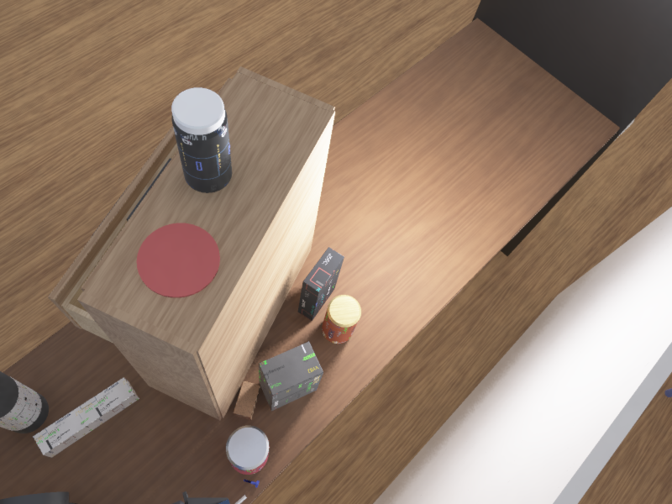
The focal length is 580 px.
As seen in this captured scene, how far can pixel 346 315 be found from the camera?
1.113m

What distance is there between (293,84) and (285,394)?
1.782 m

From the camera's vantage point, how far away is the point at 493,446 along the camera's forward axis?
1.082 m

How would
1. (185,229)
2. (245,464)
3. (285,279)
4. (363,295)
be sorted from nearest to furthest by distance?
(185,229), (245,464), (285,279), (363,295)

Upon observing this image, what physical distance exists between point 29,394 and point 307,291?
518 mm

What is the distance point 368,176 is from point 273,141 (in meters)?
0.597

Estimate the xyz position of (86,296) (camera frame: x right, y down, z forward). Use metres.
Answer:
(-0.300, 0.054, 0.698)

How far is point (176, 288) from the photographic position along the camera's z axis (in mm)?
712

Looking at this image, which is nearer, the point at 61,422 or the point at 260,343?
the point at 61,422

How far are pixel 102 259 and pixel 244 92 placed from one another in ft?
1.038

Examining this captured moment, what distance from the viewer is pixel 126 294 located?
70.6 cm

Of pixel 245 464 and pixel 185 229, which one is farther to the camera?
pixel 245 464

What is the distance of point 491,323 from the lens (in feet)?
7.084

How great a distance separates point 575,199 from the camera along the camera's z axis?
2.441m

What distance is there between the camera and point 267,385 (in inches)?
40.06

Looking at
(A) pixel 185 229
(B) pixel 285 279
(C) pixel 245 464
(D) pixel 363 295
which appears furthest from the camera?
(D) pixel 363 295

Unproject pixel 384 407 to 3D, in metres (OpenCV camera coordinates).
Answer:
(0.165, 0.532, 1.983)

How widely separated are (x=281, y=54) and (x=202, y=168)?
6.668ft

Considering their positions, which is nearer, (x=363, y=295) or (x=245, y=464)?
(x=245, y=464)

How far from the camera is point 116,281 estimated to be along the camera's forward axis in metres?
0.711

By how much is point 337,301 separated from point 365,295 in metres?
0.157

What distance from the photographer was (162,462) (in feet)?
3.542

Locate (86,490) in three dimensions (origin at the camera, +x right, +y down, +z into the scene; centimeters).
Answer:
(-44.8, 42.9, 104.6)
